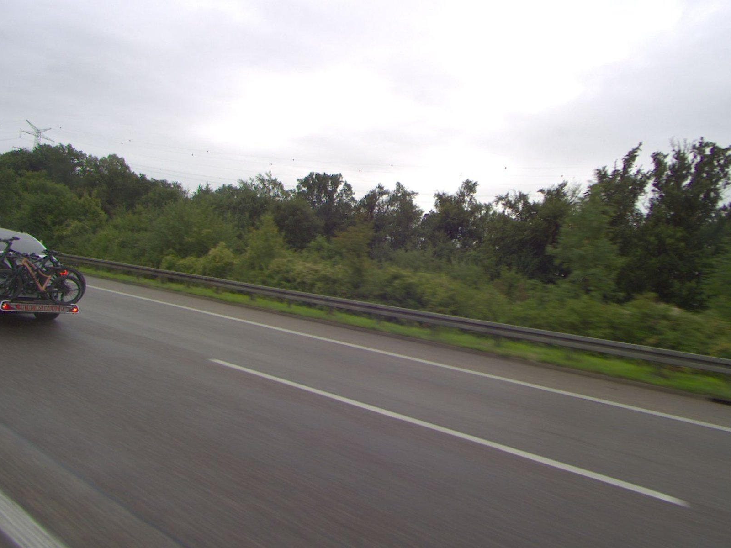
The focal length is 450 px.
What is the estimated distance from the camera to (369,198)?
74121mm

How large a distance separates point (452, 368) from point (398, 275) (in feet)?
33.0

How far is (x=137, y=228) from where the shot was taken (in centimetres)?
3400

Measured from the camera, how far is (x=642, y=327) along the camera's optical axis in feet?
45.1

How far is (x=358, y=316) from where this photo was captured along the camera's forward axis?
16.8m

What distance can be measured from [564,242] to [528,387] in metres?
12.8

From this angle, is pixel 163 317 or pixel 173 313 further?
pixel 173 313

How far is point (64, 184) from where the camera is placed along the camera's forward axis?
37325mm

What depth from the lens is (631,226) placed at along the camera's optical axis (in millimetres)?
45735

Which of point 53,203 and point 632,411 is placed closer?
point 632,411

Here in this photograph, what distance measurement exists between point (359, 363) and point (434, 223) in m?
62.1

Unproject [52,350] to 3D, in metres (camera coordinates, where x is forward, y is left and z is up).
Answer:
(5.62, 3.76, -0.89)

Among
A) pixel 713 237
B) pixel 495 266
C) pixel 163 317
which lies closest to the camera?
pixel 163 317

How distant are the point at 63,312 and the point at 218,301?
11293 mm

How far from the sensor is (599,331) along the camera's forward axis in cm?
1445

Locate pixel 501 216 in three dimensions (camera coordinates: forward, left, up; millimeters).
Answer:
(63467, -19384, 7920)

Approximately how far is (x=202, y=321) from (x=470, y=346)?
6972 mm

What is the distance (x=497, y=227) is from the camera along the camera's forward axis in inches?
2355

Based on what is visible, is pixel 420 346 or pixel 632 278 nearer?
pixel 420 346

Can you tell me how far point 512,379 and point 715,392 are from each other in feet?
15.1

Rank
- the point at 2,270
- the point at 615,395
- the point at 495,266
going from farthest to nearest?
1. the point at 495,266
2. the point at 615,395
3. the point at 2,270

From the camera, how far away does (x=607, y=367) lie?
1063 centimetres

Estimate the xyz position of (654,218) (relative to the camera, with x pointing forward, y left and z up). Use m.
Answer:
(43.97, -28.99, 5.42)
